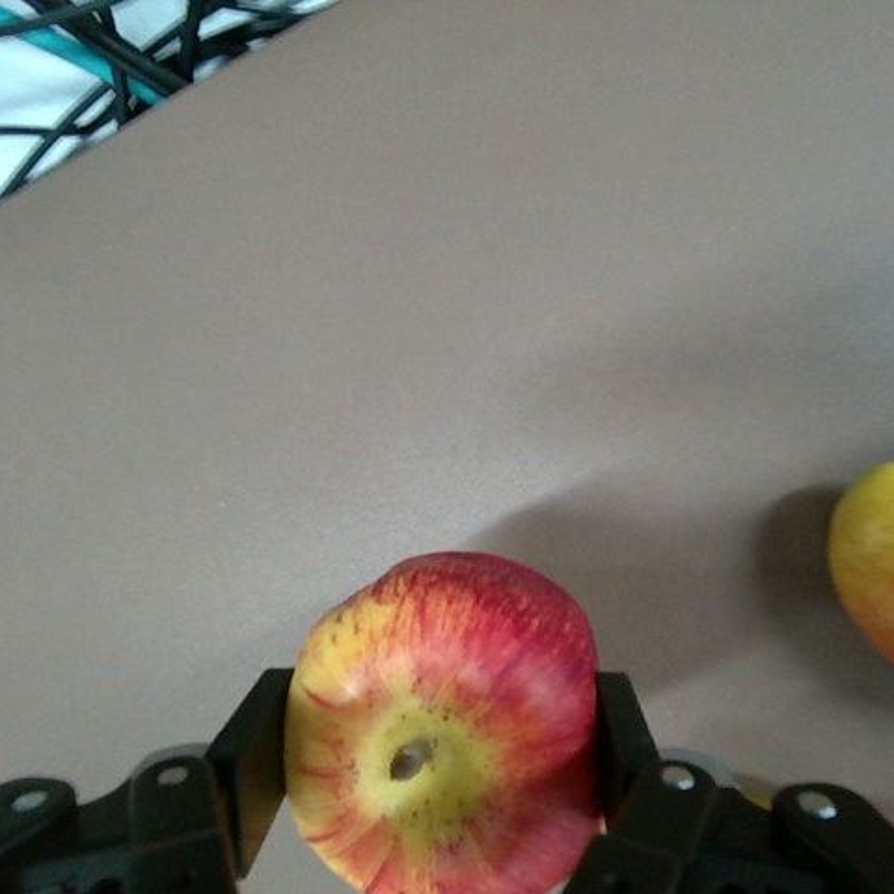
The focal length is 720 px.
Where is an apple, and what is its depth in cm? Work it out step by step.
Pixel: (440, 703)
Edges: (287, 723), (595, 723)
Size in pixels = 595 − 287 = 308 px
Real size ≈ 6.0 cm
Distance = focal length × real size / size in pixels = 720 × 6.0 / 308 = 14.0 cm
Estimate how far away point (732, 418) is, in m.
0.230
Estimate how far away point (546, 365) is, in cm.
24.1
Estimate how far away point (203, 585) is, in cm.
26.4
